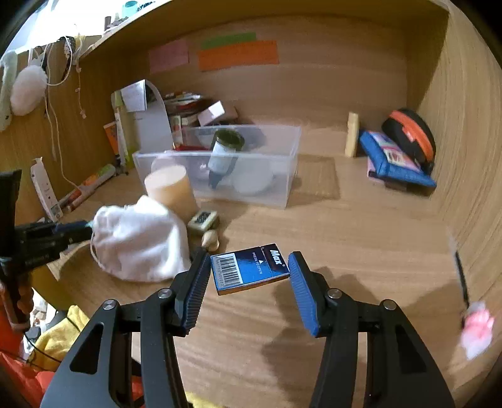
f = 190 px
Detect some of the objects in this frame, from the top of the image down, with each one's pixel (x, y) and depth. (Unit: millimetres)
- white narrow box: [220, 111], 391 mm
- small beige wooden object: [353, 123], 332 mm
- bottle with dark cap: [226, 142], 225 mm
- blue plastic packet: [389, 161], 235 mm
- clear plastic bin: [263, 173], 228 mm
- small beige wooden object: [170, 186], 197 mm
- small beige wooden object: [210, 240], 193 mm
- white cloth bag: [144, 241], 162 mm

